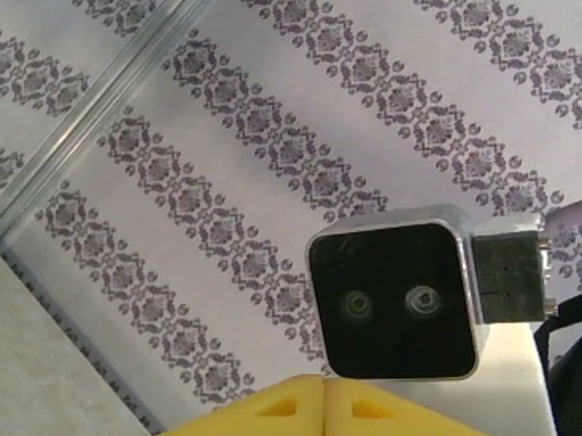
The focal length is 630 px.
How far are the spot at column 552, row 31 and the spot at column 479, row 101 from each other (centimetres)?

11.5

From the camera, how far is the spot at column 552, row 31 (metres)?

0.695

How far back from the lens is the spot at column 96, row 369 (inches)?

32.0

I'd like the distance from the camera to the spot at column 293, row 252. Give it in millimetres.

763

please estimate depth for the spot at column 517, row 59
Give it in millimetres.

705

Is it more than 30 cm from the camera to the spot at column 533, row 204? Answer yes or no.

yes

